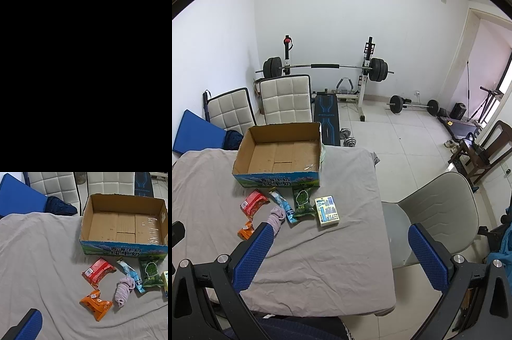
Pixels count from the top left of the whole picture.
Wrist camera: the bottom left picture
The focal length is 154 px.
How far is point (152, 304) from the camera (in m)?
0.515
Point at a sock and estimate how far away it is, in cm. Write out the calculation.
Pixel: (123, 291)
Opposite edges: (116, 302), (131, 277)
Span in pixels = √((131 − 116)² + (302 − 277)²) = 29 px
Real span ≈ 10.0 cm
Depth = focal length × real span / span in pixels = 154 × 10.0 / 29 = 53.1 cm
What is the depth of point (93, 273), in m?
0.556
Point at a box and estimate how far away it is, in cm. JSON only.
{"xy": [126, 224], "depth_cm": 67.5}
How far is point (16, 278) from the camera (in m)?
0.574
